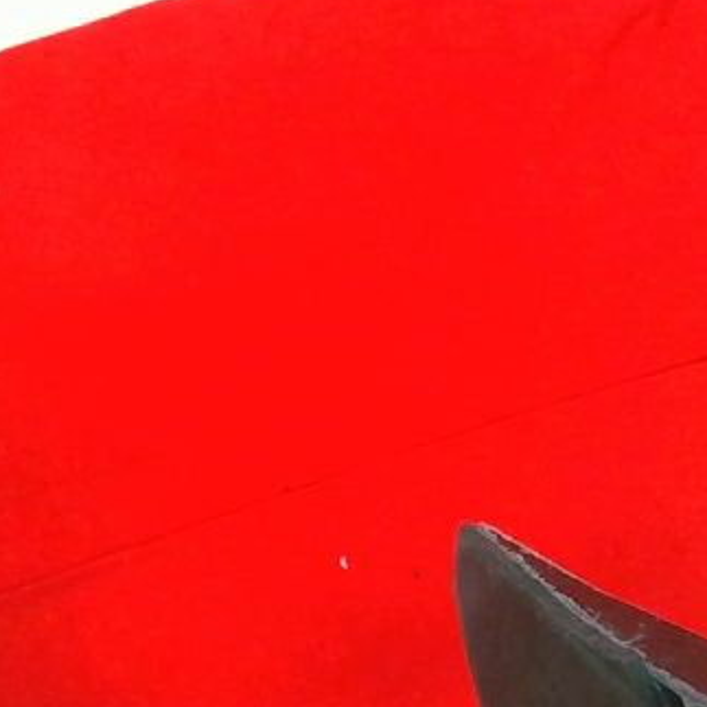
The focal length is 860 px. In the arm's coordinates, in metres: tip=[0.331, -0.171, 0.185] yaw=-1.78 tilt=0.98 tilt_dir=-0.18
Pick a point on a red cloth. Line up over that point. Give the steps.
Red cloth: pixel (209, 296)
Where the gripper would land: (239, 529)
Offset right in the image ≈ -0.012 m
Offset up in the image ≈ 0.087 m
Image right, in the arm's axes = (cos(yaw), sin(yaw)) = (cos(-1.78), sin(-1.78)) = (-0.208, -0.978)
Image up, in the arm's axes = (-sin(yaw), cos(yaw)) = (0.978, -0.208)
Move = offset right · image right + offset up · image up = -0.012 · (-0.208, -0.978) + 0.087 · (0.978, -0.208) = (0.088, -0.006) m
Target = tip + move = (0.331, -0.171) + (0.088, -0.006) = (0.419, -0.177) m
Length of the move = √(0.088² + (-0.006)²) = 0.088 m
Lined up before moving (within 0.02 m)? 0.088 ≥ 0.02, so no
